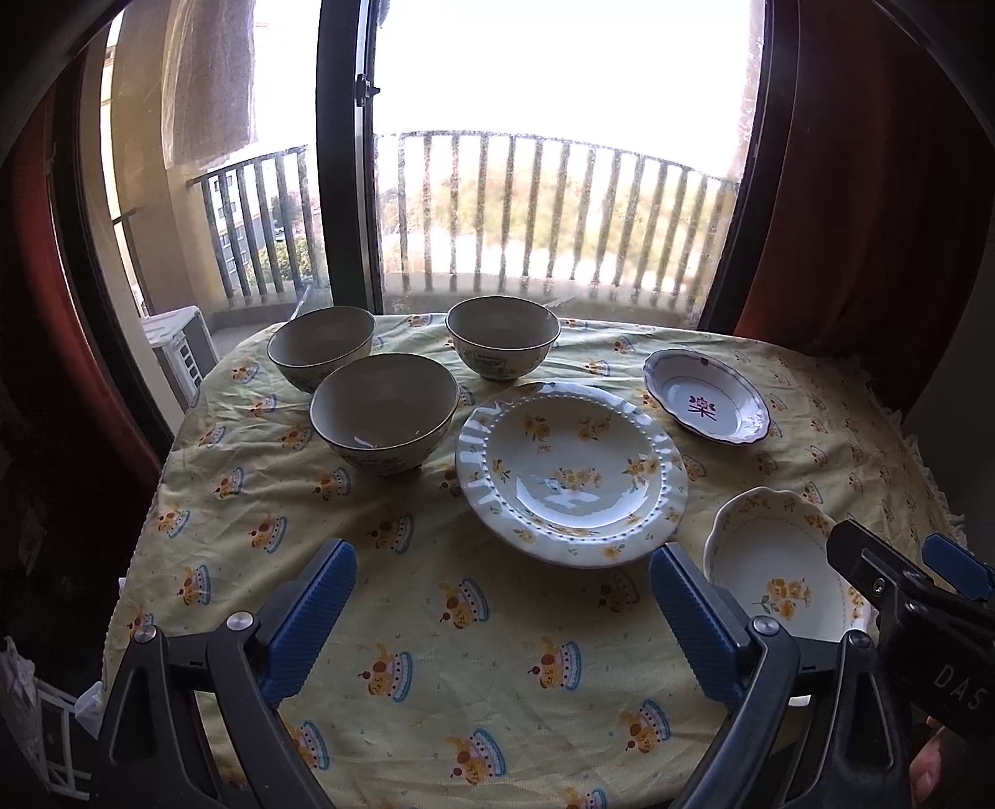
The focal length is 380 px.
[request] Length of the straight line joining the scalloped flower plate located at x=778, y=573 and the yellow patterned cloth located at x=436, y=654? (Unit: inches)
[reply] Roughly 12.3 inches.
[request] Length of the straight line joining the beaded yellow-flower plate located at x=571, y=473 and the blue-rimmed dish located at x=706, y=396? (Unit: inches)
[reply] Roughly 9.5 inches.
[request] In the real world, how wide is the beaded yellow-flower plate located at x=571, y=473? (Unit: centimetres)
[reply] Roughly 20.1 centimetres.
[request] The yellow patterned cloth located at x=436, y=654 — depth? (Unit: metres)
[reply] Roughly 0.229 metres.
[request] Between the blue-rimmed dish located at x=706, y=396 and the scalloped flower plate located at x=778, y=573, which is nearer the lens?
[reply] The scalloped flower plate.
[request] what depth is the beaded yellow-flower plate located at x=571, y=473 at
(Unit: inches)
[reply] Roughly 13.6 inches.
